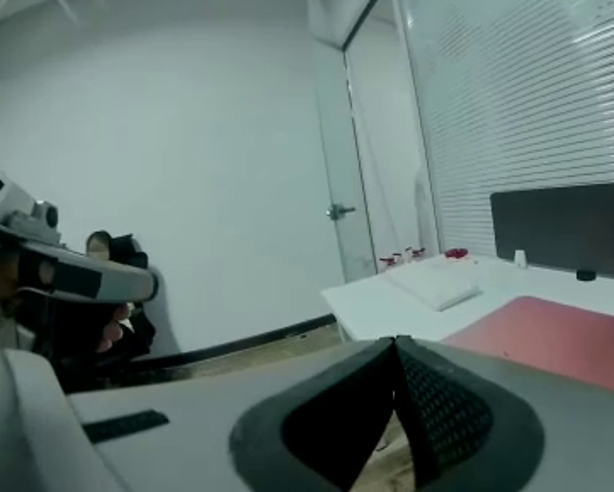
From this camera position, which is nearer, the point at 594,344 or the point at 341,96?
the point at 594,344

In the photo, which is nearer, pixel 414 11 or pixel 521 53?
pixel 521 53

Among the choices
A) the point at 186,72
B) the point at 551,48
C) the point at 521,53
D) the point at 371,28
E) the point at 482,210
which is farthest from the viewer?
the point at 186,72

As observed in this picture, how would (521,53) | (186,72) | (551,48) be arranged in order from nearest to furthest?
1. (551,48)
2. (521,53)
3. (186,72)

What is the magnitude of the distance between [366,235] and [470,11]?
173.1cm

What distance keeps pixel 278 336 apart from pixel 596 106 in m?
2.34

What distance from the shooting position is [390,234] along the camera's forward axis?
2.12 meters

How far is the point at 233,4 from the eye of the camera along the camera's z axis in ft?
5.53

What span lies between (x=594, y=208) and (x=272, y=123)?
6.628ft

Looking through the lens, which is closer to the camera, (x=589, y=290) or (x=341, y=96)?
(x=589, y=290)

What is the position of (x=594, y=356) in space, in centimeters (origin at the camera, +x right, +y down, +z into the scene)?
(40.8, 19.8, 22.0)

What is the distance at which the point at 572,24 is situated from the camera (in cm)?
25.9

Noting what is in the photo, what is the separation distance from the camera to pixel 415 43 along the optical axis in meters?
0.89

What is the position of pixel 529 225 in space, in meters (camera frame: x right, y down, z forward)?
(0.628, -0.041, 0.548)

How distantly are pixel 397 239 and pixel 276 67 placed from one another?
5.810 feet

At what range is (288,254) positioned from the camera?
2078mm

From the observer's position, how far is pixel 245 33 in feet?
5.74

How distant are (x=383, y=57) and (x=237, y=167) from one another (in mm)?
1297

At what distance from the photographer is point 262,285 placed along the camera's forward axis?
2086mm

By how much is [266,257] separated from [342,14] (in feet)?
6.41

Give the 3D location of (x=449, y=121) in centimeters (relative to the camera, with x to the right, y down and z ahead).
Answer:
(54.0, -49.4, 82.2)

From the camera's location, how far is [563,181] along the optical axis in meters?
0.44

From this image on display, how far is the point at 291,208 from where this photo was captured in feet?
6.65
